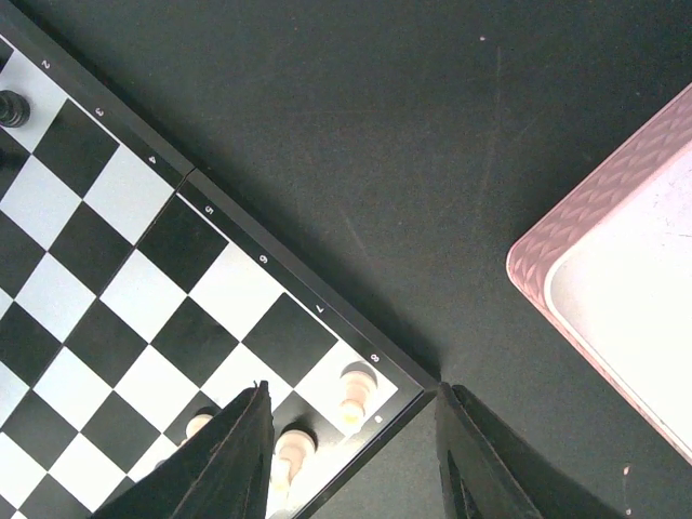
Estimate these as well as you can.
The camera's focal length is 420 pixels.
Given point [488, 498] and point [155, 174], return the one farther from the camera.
Point [155, 174], it's more distant.
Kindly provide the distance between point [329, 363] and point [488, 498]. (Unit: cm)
Looks like 12.2 cm.
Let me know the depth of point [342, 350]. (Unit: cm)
I'd say 17.9 cm.
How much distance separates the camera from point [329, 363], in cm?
Maybe 18.1 cm.
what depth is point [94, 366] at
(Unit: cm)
Roughly 19.8 cm.
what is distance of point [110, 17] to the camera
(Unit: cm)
Somewhere near 18.8 cm.
